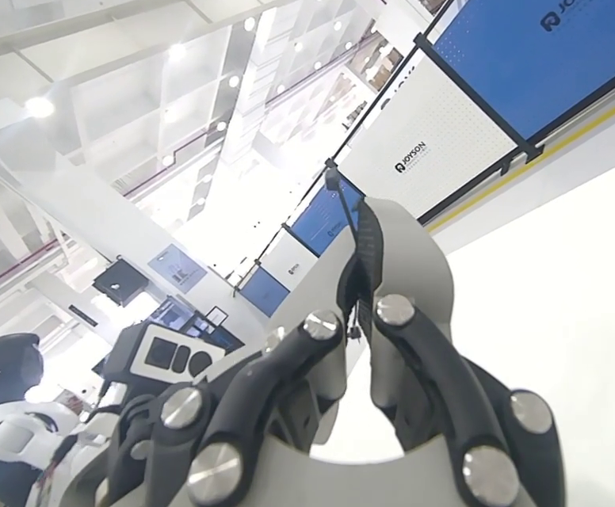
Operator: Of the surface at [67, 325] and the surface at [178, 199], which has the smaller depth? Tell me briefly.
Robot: It looks like the surface at [67, 325] is nearer.
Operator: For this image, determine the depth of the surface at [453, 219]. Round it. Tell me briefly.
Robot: Its depth is about 2.6 m.
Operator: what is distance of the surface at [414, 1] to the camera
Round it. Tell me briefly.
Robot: Its depth is about 7.3 m.
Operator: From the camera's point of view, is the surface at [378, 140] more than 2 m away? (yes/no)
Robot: yes
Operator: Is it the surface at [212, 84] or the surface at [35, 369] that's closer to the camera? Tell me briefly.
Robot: Closer: the surface at [35, 369]
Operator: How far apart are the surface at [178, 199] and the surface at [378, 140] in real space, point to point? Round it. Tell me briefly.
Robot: Looks like 6.5 m.
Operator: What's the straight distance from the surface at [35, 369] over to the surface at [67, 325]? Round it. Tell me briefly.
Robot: Estimated: 6.4 m.
